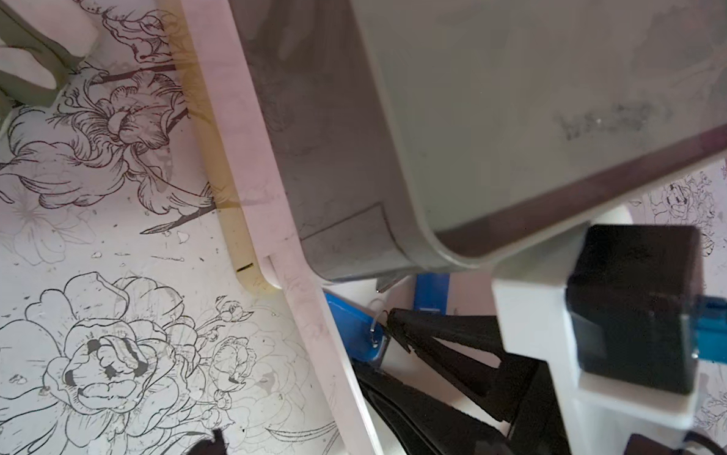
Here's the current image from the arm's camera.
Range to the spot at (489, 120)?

Approx. 0.10 meters

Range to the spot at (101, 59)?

Approx. 0.25 meters

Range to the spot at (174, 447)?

Approx. 0.24 meters

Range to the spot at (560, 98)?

Approx. 0.11 meters

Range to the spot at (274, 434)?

Approx. 0.26 meters

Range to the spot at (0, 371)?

Approx. 0.21 meters

